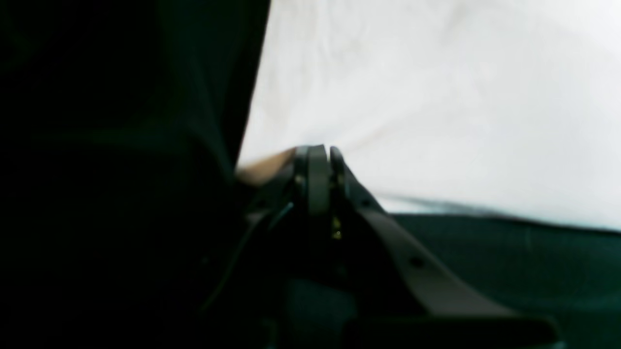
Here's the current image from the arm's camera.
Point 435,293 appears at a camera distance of 6 cm.
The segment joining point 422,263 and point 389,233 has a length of 1 cm.
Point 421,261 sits 6 cm from the camera.
